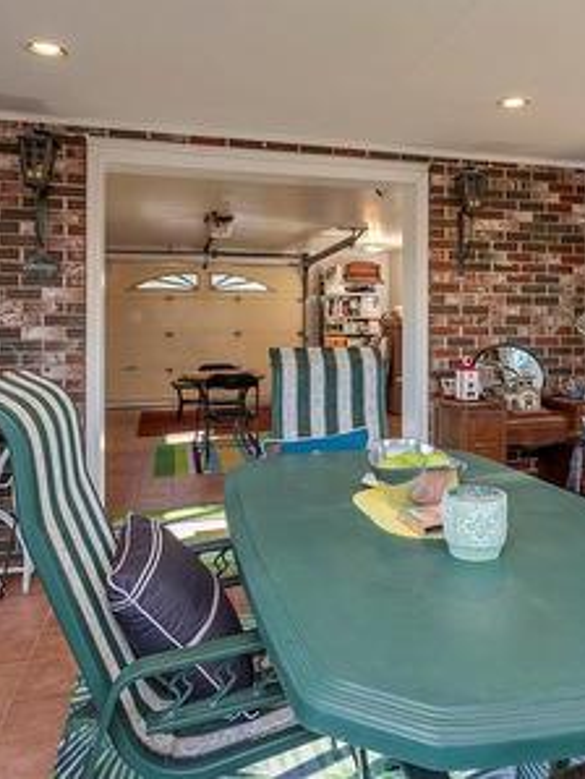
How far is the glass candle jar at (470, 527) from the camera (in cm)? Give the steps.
Endpoints: (474, 484), (474, 562)
True size ≈ 15.3 cm
Size in the image = 562 − 484 = 78 px
Focal length ≈ 660 px
Depth = focal length × true size ÷ size in the image = 660 × 15.3 ÷ 78 = 129.5 cm
